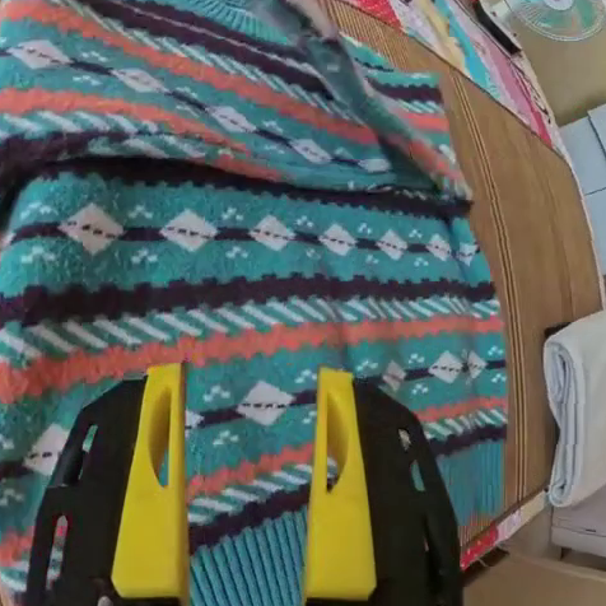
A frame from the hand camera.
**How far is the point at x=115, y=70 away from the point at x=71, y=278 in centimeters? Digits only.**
16.0

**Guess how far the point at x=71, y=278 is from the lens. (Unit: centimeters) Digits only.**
18.2

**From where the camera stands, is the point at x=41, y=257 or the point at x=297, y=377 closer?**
point at x=41, y=257

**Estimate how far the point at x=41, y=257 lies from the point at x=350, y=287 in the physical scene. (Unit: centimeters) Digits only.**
24.1

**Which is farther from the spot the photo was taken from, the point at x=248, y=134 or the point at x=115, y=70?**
point at x=248, y=134

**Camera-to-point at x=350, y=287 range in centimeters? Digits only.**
32.0

